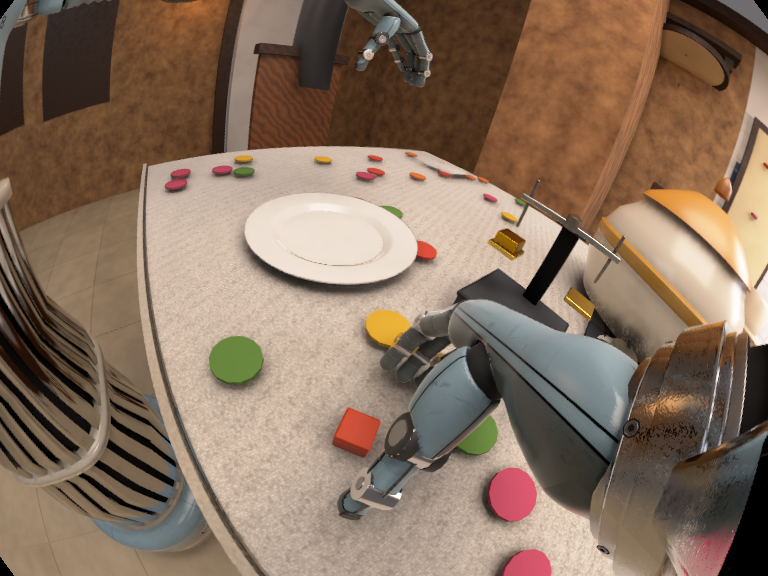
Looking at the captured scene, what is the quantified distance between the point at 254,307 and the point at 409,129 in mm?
3151

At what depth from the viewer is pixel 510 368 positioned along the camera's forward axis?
0.078 meters

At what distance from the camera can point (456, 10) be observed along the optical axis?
71.53 inches

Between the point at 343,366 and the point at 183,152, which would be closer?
the point at 343,366

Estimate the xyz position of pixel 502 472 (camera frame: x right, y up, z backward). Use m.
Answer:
(0.098, -0.153, -0.185)

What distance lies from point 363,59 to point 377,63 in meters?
3.355

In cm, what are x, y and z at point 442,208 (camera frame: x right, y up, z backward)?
(13.7, 18.6, -63.4)

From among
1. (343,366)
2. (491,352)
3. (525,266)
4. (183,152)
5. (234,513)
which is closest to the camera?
(491,352)

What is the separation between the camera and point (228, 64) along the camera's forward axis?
66.42 inches

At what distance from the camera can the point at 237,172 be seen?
521mm

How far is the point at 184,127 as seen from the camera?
73.20 inches

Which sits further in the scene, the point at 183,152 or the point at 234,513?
the point at 183,152

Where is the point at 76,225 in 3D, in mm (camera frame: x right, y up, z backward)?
(-2503, 509, -1266)

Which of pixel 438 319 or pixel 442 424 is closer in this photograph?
pixel 442 424

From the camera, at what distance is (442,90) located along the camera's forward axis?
2355 millimetres

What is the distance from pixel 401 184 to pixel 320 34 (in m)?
0.844

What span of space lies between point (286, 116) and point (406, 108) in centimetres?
213.4

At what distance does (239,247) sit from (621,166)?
7.995ft

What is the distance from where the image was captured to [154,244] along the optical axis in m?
0.308

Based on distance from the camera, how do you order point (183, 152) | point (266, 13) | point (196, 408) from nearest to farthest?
point (196, 408) < point (266, 13) < point (183, 152)

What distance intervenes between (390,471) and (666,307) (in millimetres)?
449

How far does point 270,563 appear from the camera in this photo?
0.110 m

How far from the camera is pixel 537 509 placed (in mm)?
168
